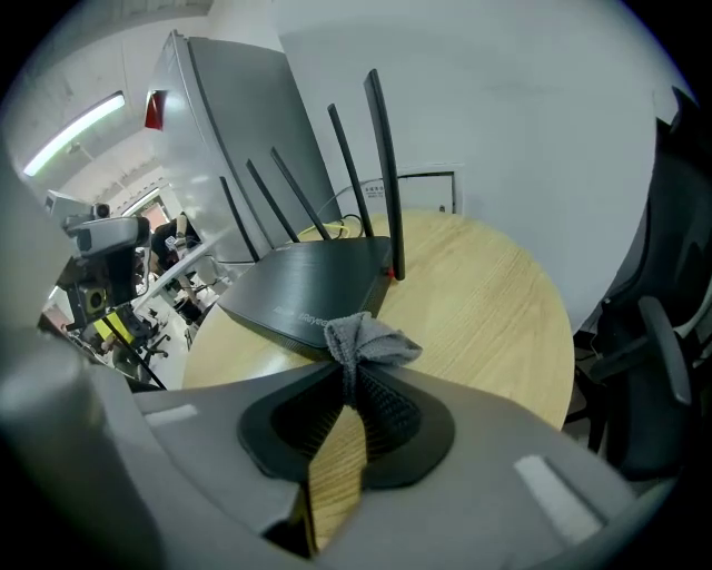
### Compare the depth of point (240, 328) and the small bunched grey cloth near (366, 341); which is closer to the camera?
the small bunched grey cloth near (366, 341)

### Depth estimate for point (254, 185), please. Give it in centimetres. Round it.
about 42 cm

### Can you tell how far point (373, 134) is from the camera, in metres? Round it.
about 0.35 m

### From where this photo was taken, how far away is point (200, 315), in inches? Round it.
about 22 in

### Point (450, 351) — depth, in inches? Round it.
about 5 in

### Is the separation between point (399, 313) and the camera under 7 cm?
no

